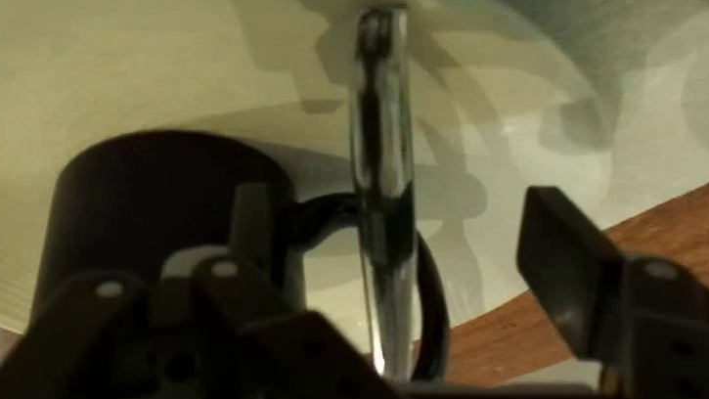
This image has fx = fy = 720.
* **measured depth of the fork seen at x=383, y=156 (centimeters):** 16
* **the mug seen at x=152, y=217 depth (centimeters):** 19
* **farther from camera (the spot at pixel x=448, y=205 vs the spot at pixel x=367, y=44):** spot at pixel x=448, y=205
* **the spot at pixel x=401, y=131 distance from viewpoint (centimeters):** 16
* **the spot at pixel x=486, y=288 camera distance (centimeters):** 26
* **excess range of the spot at pixel x=538, y=109 relative to the spot at pixel x=539, y=222 (centimeters):** 3
* **distance the fork seen at x=383, y=156 to the mug seen at x=152, y=217 (centimeters):** 7
